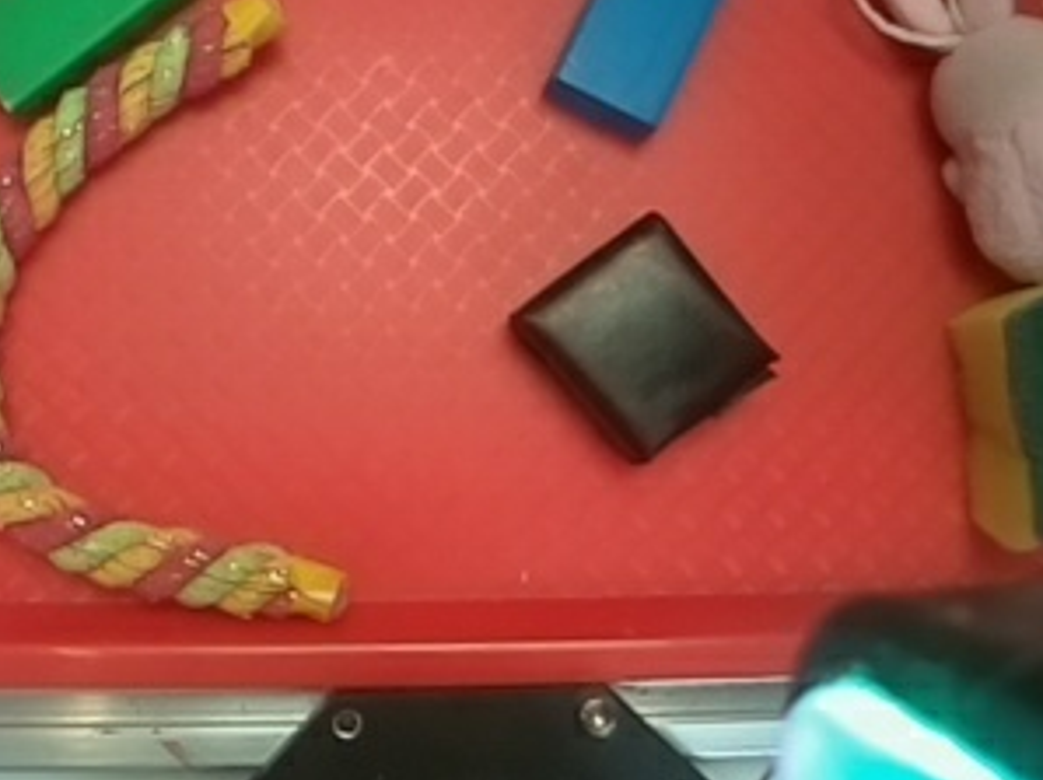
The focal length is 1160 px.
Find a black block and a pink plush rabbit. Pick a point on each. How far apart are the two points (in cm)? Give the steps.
Black block: at (645, 334), depth ≈ 27.4 cm
Pink plush rabbit: at (1037, 127), depth ≈ 26.9 cm
Gap across the image ≈ 10.6 cm
Depth gap = 27.4 - 26.9 = 0.5 cm
Distance = √(gap across the image² + depth gap²) = √(10.6² + 0.5²) = 10.6 cm
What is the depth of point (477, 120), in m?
0.290
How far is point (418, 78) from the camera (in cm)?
29.0
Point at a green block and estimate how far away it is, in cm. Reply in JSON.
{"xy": [78, 8], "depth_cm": 27.7}
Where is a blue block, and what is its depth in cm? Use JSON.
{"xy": [652, 8], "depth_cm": 28.3}
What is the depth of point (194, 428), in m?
0.282
